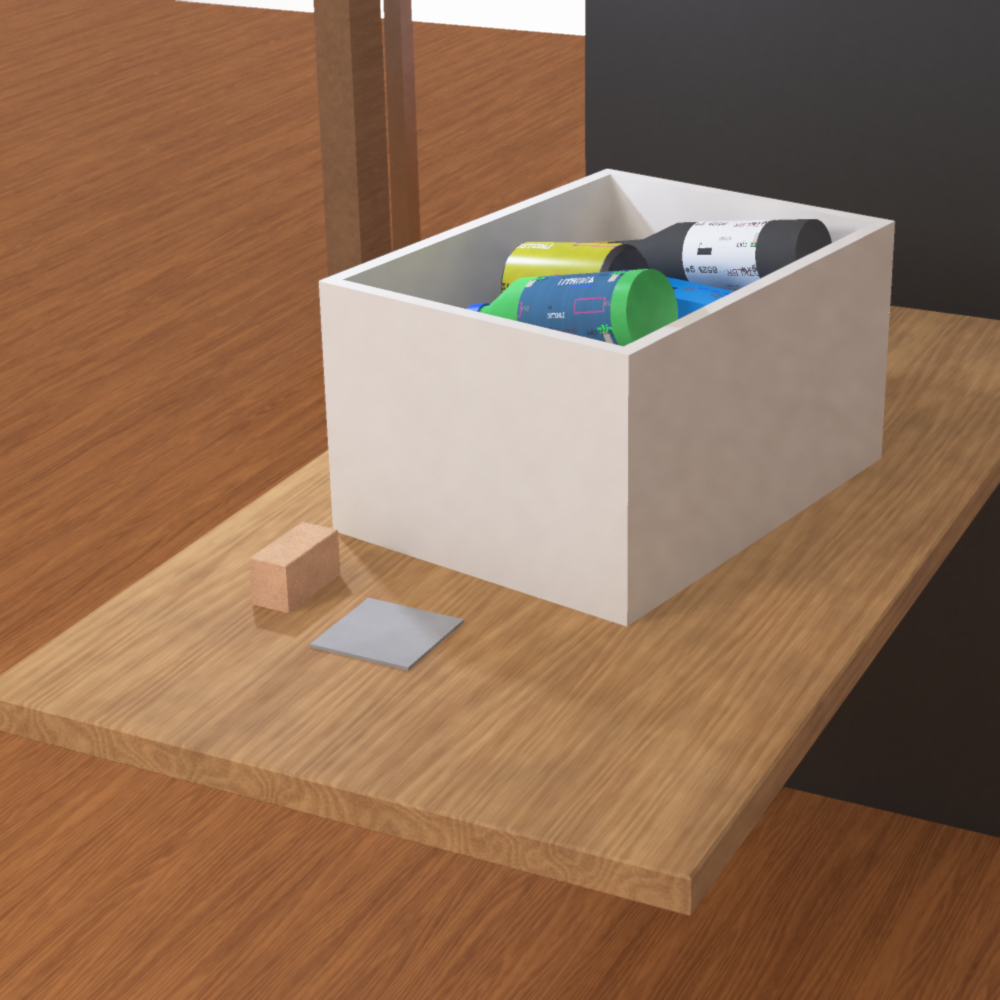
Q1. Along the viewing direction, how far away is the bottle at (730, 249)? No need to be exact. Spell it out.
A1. One hundred eighty-four centimetres

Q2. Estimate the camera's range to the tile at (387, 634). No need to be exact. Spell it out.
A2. One hundred sixty-three centimetres

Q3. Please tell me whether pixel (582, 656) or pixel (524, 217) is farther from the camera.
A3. Pixel (524, 217)

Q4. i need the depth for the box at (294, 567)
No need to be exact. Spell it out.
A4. One hundred sixty-six centimetres

